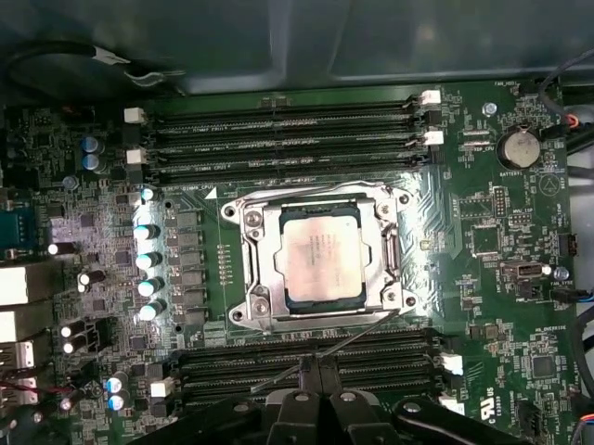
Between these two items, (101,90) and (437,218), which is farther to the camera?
(437,218)

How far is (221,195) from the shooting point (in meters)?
0.20

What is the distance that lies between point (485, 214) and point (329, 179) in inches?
3.59

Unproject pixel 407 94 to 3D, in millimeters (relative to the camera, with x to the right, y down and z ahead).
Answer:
(61, -73, 200)

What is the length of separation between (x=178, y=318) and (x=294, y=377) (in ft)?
0.23

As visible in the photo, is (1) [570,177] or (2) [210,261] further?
(1) [570,177]

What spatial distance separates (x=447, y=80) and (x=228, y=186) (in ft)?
0.44

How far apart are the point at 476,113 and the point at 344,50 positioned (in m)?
0.09

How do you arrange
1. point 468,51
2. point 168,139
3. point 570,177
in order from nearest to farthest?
1. point 468,51
2. point 168,139
3. point 570,177

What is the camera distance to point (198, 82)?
0.19m

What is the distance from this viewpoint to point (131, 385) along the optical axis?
0.648 feet

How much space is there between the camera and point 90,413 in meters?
0.20

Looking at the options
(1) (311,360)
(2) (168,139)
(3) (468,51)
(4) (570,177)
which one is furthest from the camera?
(4) (570,177)

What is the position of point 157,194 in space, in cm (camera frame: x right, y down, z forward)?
(-7.4, -1.8, 19.5)

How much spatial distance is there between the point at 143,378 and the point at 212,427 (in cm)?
12.8

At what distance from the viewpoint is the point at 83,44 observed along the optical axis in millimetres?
143

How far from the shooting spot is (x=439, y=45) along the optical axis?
0.16m

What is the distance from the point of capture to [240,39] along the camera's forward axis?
0.490ft

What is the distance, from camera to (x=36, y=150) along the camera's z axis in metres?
0.19

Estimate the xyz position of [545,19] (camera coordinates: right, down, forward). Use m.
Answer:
(0.100, -0.084, 0.147)

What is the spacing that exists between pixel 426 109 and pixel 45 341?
0.23 metres

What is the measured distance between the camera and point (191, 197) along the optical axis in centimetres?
19.7
